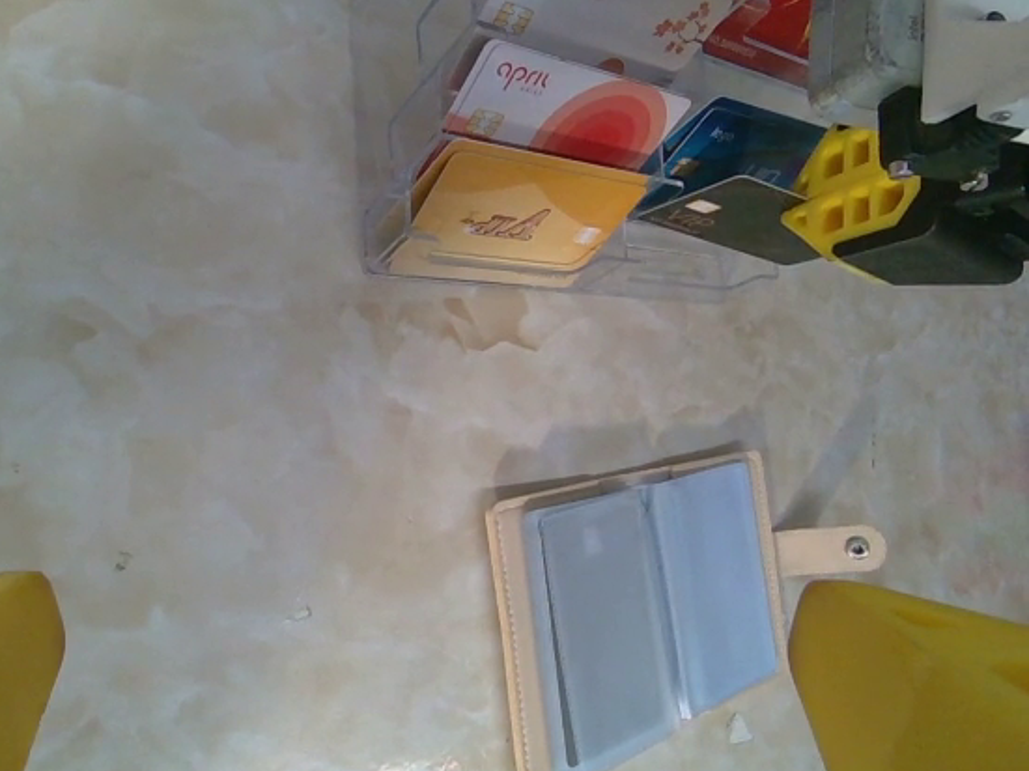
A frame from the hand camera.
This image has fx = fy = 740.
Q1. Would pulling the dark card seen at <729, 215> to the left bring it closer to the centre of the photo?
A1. yes

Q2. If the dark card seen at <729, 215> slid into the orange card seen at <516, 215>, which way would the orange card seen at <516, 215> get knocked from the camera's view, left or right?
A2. left

